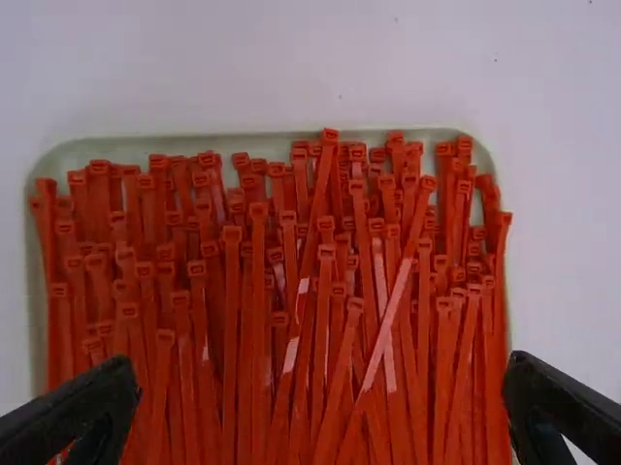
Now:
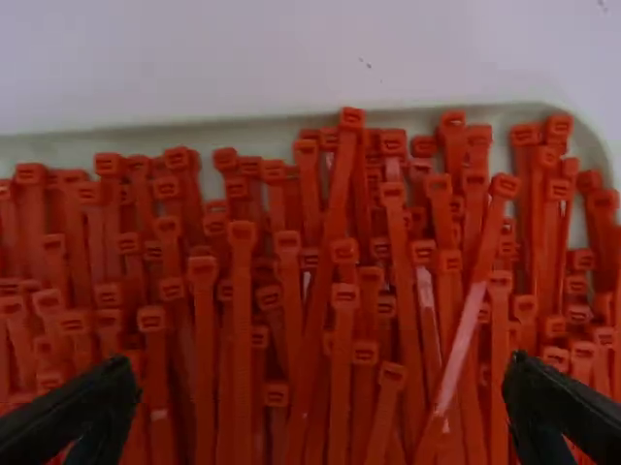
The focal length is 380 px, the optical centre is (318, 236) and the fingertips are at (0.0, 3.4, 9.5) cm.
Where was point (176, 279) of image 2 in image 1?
[211, 242]
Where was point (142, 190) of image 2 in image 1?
[182, 180]
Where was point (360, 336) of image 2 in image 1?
[336, 279]
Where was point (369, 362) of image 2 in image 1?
[341, 296]
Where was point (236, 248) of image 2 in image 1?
[254, 221]
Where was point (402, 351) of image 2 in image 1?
[361, 290]
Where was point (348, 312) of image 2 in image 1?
[328, 263]
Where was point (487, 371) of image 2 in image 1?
[416, 304]
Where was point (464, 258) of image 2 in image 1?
[402, 230]
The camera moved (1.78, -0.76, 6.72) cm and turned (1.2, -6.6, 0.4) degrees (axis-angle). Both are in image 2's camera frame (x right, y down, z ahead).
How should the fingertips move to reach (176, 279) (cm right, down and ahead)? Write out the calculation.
In image 1: (211, 242)
Lens distortion: small
With the camera's turn undone = (211, 242) rotated by (-1.2, 6.6, -0.4) degrees = (257, 250)
Parallax in x = 257 − 176 = 81 px
Pixels from centre = 257 − 318 = -61 px
Depth = (focal length × move right − pixels from centre × move ahead) / parallax = (380 × 1.78 − (-61) × 6.72) / 81 = (676.4 − (-409.92)) / 81 = 1086.32 / 81 = 13.4 cm
Right of the camera = (x − centre x) × depth / focal length = (176 − 318) × 13.4 / 380 = -5.0 cm
Down from the camera = (y − centre y) × depth / focal length = (279 − 236) × 13.4 / 380 = 1.5 cm
From the fingertips = (right, down, depth) − fingertips = (-5.0, 1.5, 13.4) − (0.0, 3.4, 9.5) = (-5.0, -1.9, 3.9) cm
Between the fingers? no
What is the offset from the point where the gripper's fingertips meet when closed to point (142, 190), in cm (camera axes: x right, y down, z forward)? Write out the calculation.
In image 1: (182, 180)
Lens distortion: small
With the camera's turn undone = (182, 180) rotated by (-1.2, 6.6, -0.4) degrees = (230, 191)
Parallax in x = 230 − 142 = 88 px
Pixels from centre = 230 − 318 = -88 px
Depth = (focal length × move right − pixels from centre × move ahead) / parallax = (380 × 1.78 − (-88) × 6.72) / 88 = (676.4 − (-591.36)) / 88 = 1267.76 / 88 = 14.4 cm
Right of the camera = (x − centre x) × depth / focal length = (142 − 318) × 14.4 / 380 = -6.7 cm
Down from the camera = (y − centre y) × depth / focal length = (190 − 236) × 14.4 / 380 = -1.7 cm
From the fingertips = (right, down, depth) − fingertips = (-6.7, -1.7, 14.4) − (0.0, 3.4, 9.5) = (-6.7, -5.1, 4.9) cm
Between the fingers? no
